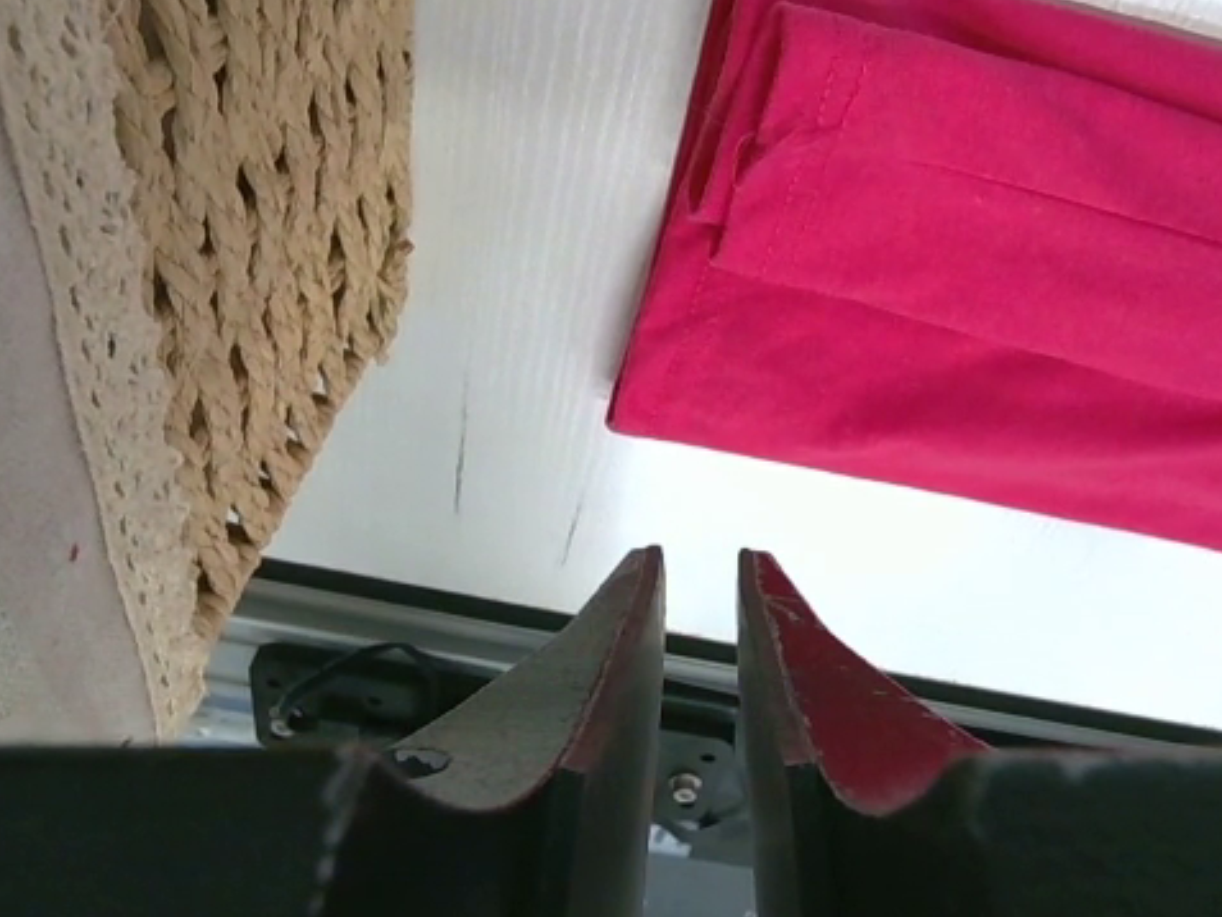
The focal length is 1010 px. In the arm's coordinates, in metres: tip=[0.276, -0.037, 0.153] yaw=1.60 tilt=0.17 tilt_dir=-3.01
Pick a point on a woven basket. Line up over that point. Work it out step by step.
Woven basket: at (260, 26)
Going straight down, the gripper lands at: (711, 180)
Offset right in the image ≈ -0.070 m
Offset up in the image ≈ 0.057 m
Image right, in the arm's axes = (cos(yaw), sin(yaw)) = (cos(1.60), sin(1.60)) = (-0.029, 1.000)
Image up, in the arm's axes = (-sin(yaw), cos(yaw)) = (-1.000, -0.029)
Move = offset right × image right + offset up × image up = -0.070 × (-0.029, 1.000) + 0.057 × (-1.000, -0.029) = (-0.055, -0.072) m
New position = tip + move = (0.276, -0.037) + (-0.055, -0.072) = (0.221, -0.109) m
Length of the move = √((-0.055)² + (-0.072)²) = 0.091 m
Already lined up (within 0.02 m)? 0.091 ≥ 0.02, so no
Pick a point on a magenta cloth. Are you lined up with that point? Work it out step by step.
Magenta cloth: at (1013, 249)
Going straight down, the gripper lands at: (711, 180)
Offset right in the image ≈ 0.076 m
Offset up in the image ≈ -0.018 m
Image right, in the arm's axes = (cos(yaw), sin(yaw)) = (cos(1.60), sin(1.60)) = (-0.029, 1.000)
Image up, in the arm's axes = (-sin(yaw), cos(yaw)) = (-1.000, -0.029)
Move = offset right × image right + offset up × image up = 0.076 × (-0.029, 1.000) + (-0.018) × (-1.000, -0.029) = (0.016, 0.077) m
New position = tip + move = (0.276, -0.037) + (0.016, 0.077) = (0.292, 0.040) m
Length of the move = √(0.016² + 0.077²) = 0.079 m
Lined up (within 0.02 m)? 0.079 ≥ 0.02, so no
